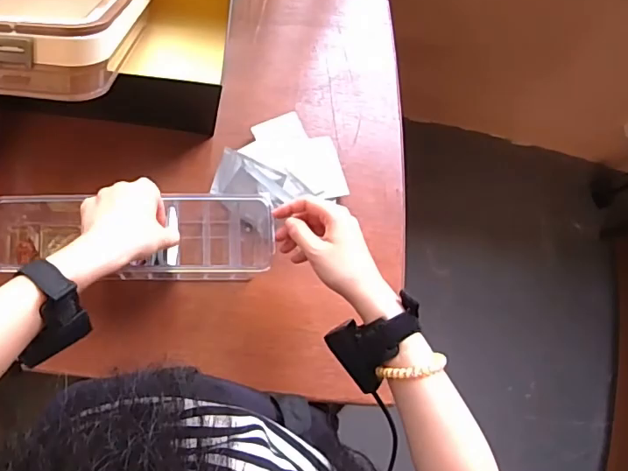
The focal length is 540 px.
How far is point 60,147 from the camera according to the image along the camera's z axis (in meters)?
0.571

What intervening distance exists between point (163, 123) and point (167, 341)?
9.93 inches

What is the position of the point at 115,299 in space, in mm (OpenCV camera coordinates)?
(-215, 70, 553)

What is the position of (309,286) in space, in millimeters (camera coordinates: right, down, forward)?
(-4, 57, 614)

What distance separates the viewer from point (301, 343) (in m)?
0.605

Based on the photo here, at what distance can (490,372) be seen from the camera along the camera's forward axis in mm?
1529

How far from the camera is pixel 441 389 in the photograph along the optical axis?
43.1 centimetres

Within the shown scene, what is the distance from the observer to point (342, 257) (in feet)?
1.583

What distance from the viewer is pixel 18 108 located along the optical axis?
0.552 meters

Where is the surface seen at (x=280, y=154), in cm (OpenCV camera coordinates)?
(-3.8, -9.2, 61.7)

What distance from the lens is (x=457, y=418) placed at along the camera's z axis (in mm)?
412

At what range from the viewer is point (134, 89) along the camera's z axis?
0.571 meters

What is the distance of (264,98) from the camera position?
2.165 ft
